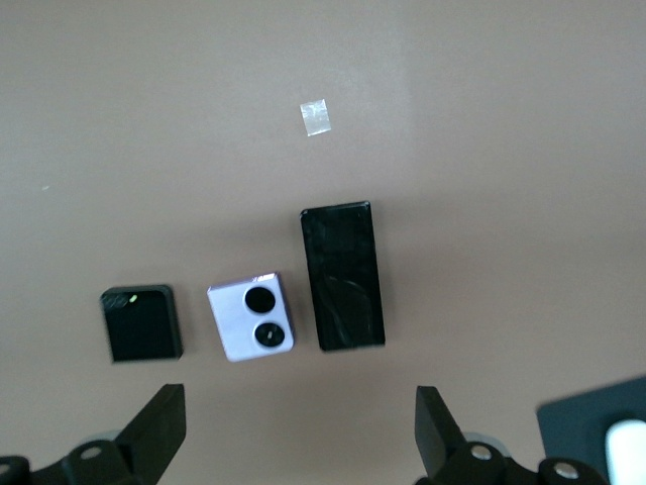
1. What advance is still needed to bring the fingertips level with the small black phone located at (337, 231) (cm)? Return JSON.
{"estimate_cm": 23.5}
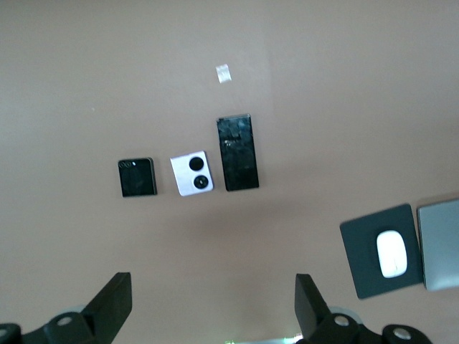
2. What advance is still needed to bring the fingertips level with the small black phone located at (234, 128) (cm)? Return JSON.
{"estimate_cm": 42.4}
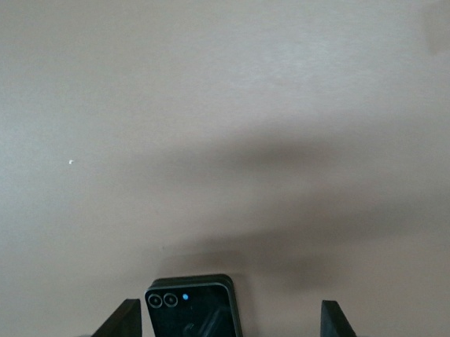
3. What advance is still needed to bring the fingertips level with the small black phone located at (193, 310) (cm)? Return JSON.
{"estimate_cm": 7.9}
